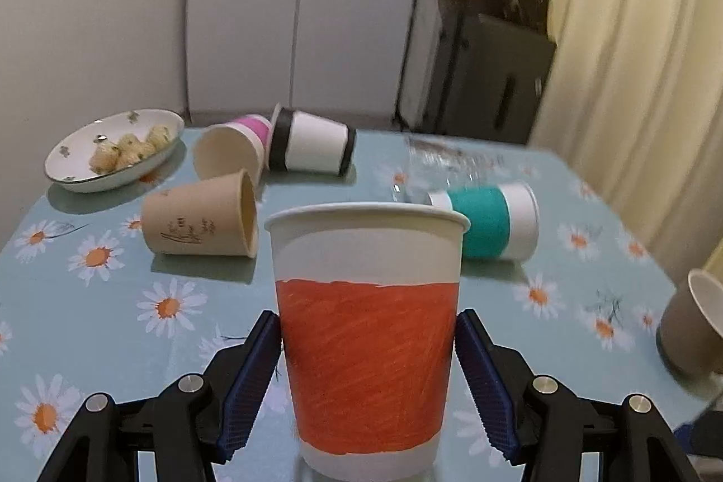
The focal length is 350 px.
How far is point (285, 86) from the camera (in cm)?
145.2
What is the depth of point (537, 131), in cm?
119.2
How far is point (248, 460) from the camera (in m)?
0.15
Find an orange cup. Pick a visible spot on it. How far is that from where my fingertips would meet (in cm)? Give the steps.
Where the fingertips would meet: at (370, 320), depth ≈ 13.1 cm
Orange cup: at (368, 348), depth ≈ 9.3 cm
Forward = object depth - fingertip depth = 9.3 - 13.1 = -3.8 cm
Right of the fingertips ≈ -0.1 cm
Down from the fingertips ≈ -0.2 cm
Straight-line distance = sqrt(forward^2 + right^2 + down^2) = sqrt((-3.8)^2 + (-0.1)^2 + (-0.2)^2) = 3.8 cm
